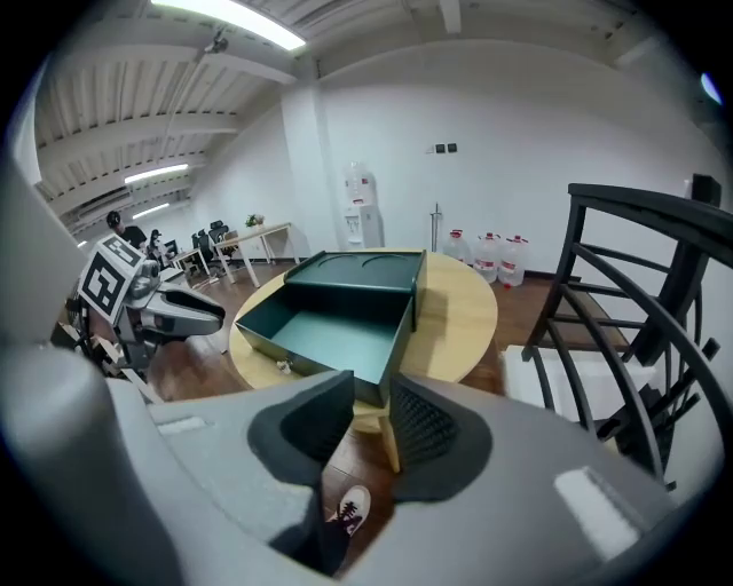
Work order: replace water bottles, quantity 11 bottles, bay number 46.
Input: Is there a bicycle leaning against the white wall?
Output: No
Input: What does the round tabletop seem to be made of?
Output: Wood
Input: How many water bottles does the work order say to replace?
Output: 11 bottles
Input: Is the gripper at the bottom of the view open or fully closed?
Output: Open, with a gap
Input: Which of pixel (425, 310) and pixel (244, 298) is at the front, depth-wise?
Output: pixel (425, 310)
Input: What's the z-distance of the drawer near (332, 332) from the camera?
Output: about 26.0 centimeters
